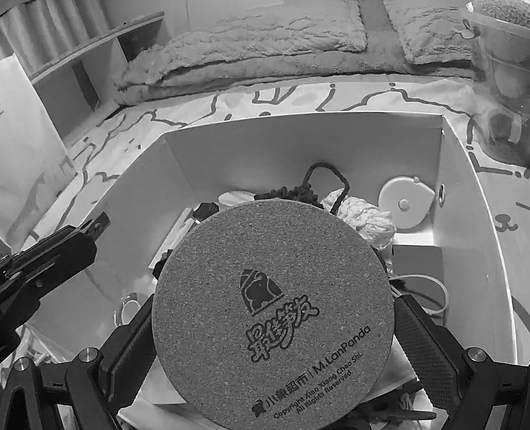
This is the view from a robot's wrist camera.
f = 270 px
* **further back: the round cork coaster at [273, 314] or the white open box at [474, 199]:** The white open box.
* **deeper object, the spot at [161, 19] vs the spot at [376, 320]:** The spot at [161, 19].
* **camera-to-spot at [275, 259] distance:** 9.8 centimetres.
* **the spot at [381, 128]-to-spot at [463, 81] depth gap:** 23.6 centimetres.
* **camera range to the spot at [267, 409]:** 8.1 centimetres.
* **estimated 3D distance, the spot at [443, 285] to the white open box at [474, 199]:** 7.9 centimetres.
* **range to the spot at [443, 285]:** 17.3 centimetres.
